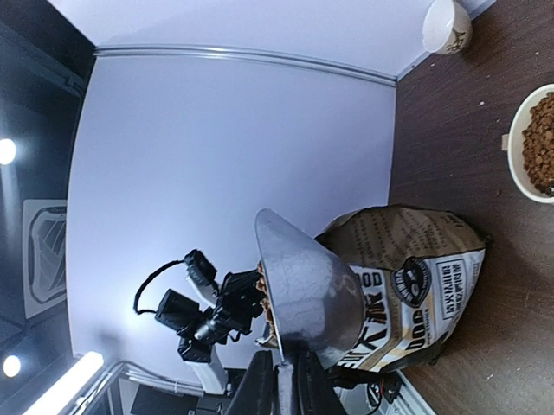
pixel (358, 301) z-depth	11 cm
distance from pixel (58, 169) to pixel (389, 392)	270 cm
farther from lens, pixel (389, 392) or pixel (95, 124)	pixel (95, 124)
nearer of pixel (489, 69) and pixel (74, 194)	pixel (489, 69)
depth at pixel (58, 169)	200 cm
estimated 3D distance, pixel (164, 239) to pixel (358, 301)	74 cm
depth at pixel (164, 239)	76 cm
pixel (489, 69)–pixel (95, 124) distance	97 cm
